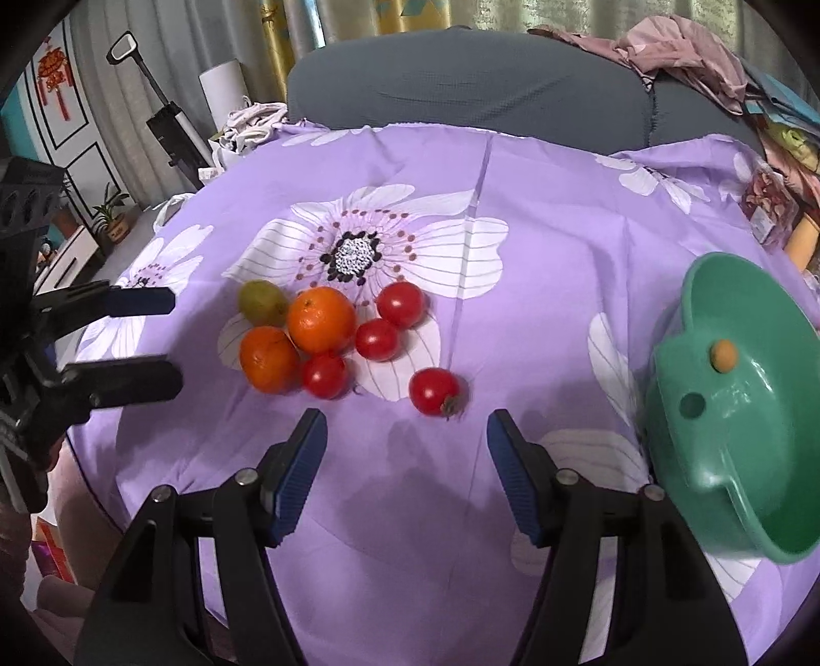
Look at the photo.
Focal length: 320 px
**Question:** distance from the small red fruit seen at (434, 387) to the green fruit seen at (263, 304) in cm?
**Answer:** 13.8 cm

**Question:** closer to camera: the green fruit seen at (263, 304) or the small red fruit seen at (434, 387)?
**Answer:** the small red fruit

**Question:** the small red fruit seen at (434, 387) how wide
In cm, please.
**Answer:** 2.8 cm

